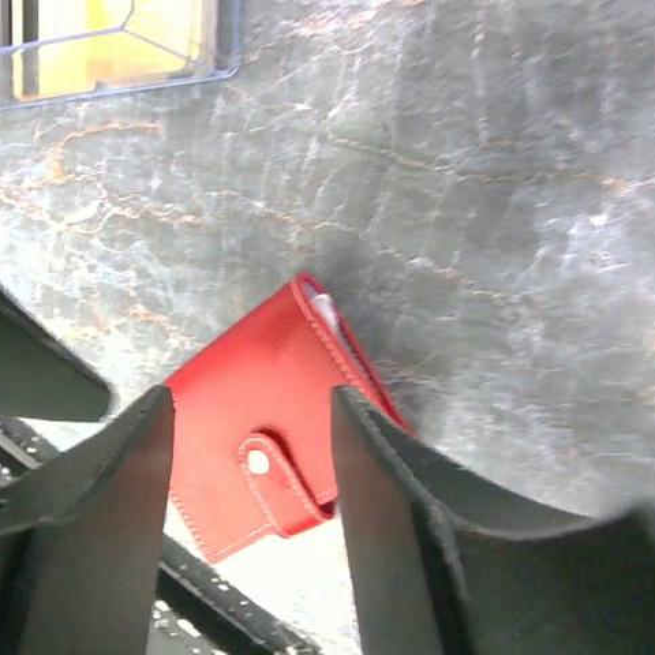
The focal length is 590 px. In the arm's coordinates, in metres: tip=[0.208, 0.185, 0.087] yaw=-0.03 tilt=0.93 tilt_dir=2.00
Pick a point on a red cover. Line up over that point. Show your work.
Red cover: pixel (254, 485)
Where the gripper would land: (352, 365)
Error right in the picture ≈ -0.038 m
Error up in the picture ≈ -0.048 m
Picture right, in the arm's axes = (cos(yaw), sin(yaw)) = (cos(-0.03), sin(-0.03)) = (1.000, -0.030)
Picture up, in the arm's axes = (-sin(yaw), cos(yaw)) = (0.030, 1.000)
Move = error right · picture right + error up · picture up = -0.038 · (1.000, -0.030) + (-0.048) · (0.030, 1.000) = (-0.039, -0.047) m
New position = tip + move = (0.208, 0.185) + (-0.039, -0.047) = (0.169, 0.138) m
Length of the move = √((-0.039)² + (-0.047)²) = 0.061 m
Lined up to begin with (within 0.02 m)? 0.061 ≥ 0.02, so no
